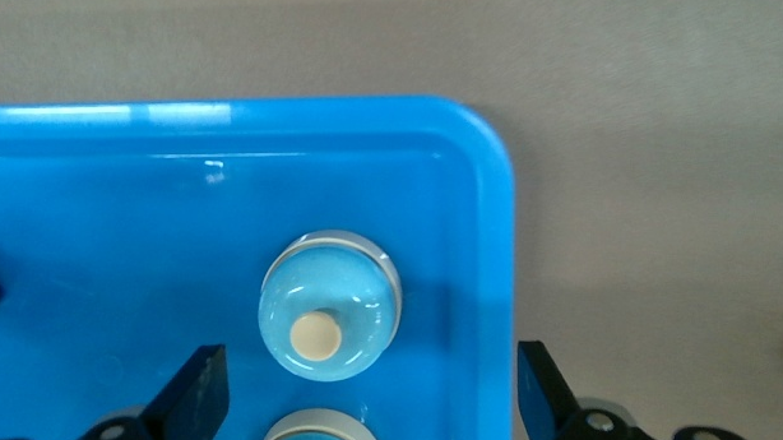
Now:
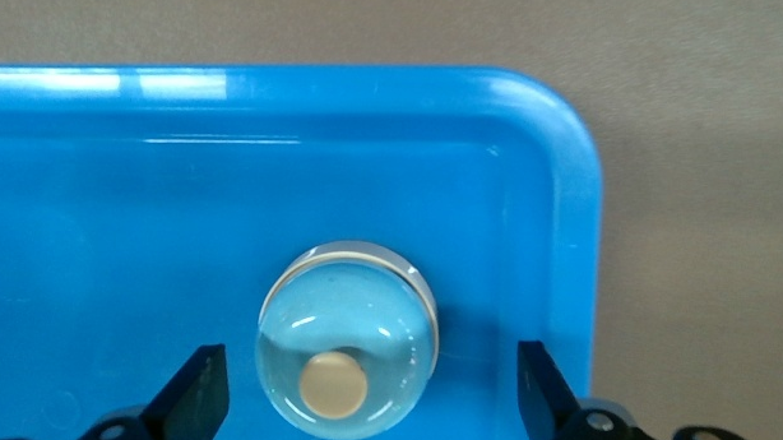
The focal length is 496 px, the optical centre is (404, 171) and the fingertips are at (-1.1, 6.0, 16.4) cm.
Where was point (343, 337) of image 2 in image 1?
[323, 301]
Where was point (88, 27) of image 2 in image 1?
[120, 68]
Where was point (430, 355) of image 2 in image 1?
[391, 315]
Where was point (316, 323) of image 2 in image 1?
[303, 291]
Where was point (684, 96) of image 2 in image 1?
[586, 109]
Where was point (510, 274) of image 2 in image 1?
[454, 252]
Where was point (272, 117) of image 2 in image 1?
[265, 136]
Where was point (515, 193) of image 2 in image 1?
[455, 189]
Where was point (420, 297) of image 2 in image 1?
[383, 271]
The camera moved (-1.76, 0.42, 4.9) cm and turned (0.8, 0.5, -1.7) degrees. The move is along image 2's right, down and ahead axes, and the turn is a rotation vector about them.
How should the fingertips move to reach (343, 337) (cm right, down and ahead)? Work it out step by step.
In image 1: (323, 301)
Lens distortion: small
Without the rotation = (323, 301) rotated by (-0.8, -0.5, 1.7) degrees = (314, 306)
Parallax in y = 306 - 337 = -31 px
Pixels from centre = 306 - 171 = 135 px
Depth = (focal length · move down - pixels from centre · move ahead) / parallax = (496 · 0.42 - 135 · 4.9) / (-31) = (208.32 - 661.5) / (-31) = -453.18 / (-31) = 14.6 cm
Right of the camera = (x - centre x) · depth / focal length = (343 - 404) · 14.6 / 496 = -1.8 cm
Down from the camera = (y - centre y) · depth / focal length = (337 - 171) · 14.6 / 496 = 4.9 cm
From the fingertips = (right, down, depth) - fingertips = (-1.8, 4.9, 14.6) - (-1.1, 6.0, 16.4) = (-0.7, -1.1, -1.8) cm
Between the fingers? maybe
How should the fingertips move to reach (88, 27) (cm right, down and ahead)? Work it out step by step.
In image 1: (120, 68)
Lens distortion: small
Without the rotation = (120, 68) rotated by (-0.8, -0.5, 1.7) degrees = (118, 66)
Parallax in y = 66 - 27 = 39 px
Pixels from centre = 66 - 171 = -105 px
Depth = (focal length · move down - pixels from centre · move ahead) / parallax = (496 · 0.42 - (-105) · 4.9) / 39 = (208.32 - (-514.5)) / 39 = 722.82 / 39 = 18.5 cm
Right of the camera ≈ -12.0 cm
Down from the camera ≈ -5.5 cm
From the fingertips = (right, down, depth) - fingertips = (-12.0, -5.5, 18.5) - (-1.1, 6.0, 16.4) = (-10.9, -11.5, 2.1) cm
Between the fingers? no
